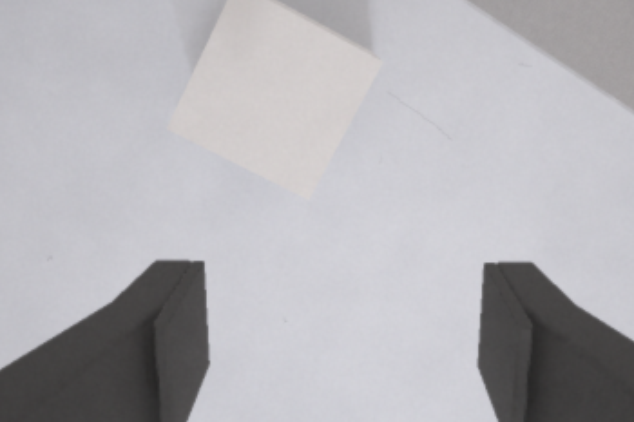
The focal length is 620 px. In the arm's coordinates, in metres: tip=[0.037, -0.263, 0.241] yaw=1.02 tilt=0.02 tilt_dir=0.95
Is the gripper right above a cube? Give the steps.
Cube: pixel (274, 91)
Where the gripper would land: (337, 134)
Gap right in the image: about -0.024 m
Gap up in the image: about 0.028 m
Image right, in the arm's axes = (cos(yaw), sin(yaw)) = (cos(1.02), sin(1.02)) = (0.523, 0.852)
Image up, in the arm's axes = (-sin(yaw), cos(yaw)) = (-0.852, 0.523)
Move = gap right * image right + gap up * image up = -0.024 * (0.523, 0.852) + 0.028 * (-0.852, 0.523) = (-0.036, -0.006) m
Goal = tip + move = (0.037, -0.263) + (-0.036, -0.006) = (0.001, -0.269) m
Distance to move = sqrt((-0.036)^2 + (-0.006)^2) = 0.036 m
Lined up (within 0.02 m)? 0.036 >= 0.02, so no
